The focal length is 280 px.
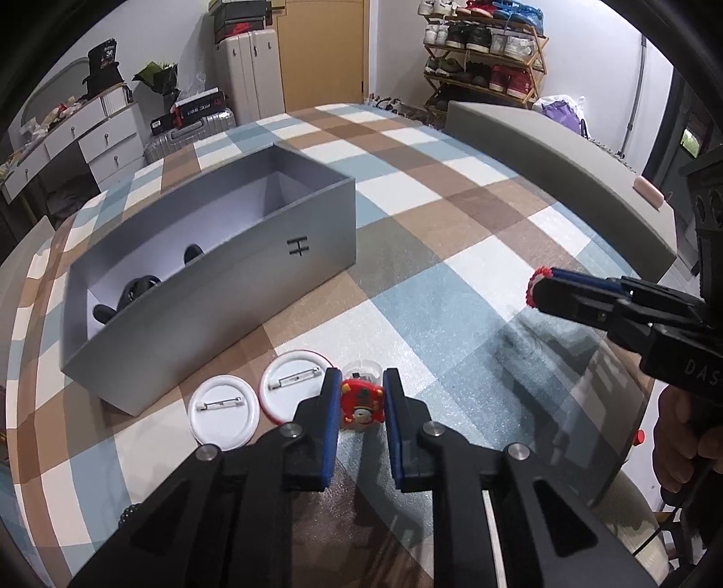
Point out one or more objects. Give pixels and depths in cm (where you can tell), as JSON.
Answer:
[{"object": "grey open box", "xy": [253, 276], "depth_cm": 13.1}, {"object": "grey box lid", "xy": [561, 172], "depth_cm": 26.3}, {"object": "clear band", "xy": [360, 401]}]

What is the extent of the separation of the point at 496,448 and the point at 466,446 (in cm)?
6.8

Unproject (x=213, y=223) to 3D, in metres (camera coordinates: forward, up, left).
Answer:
(0.185, 0.066, 0.114)

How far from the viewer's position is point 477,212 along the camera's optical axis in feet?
0.753

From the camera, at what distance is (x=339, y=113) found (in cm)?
42.3

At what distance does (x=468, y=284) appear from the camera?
0.178 metres

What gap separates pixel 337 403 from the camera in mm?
95

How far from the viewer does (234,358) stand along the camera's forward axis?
144mm

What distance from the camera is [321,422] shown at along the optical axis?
0.083m

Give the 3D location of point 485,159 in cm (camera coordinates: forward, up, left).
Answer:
(31.1, 20.2, -16.8)

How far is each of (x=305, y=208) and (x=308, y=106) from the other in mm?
2254

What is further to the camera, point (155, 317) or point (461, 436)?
point (155, 317)

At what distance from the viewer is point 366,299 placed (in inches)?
6.68

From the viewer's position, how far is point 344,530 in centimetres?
9.5

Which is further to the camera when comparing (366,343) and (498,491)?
(366,343)

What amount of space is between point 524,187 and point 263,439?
1.171 ft

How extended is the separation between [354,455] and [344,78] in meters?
2.470

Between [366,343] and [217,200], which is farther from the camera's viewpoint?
[217,200]
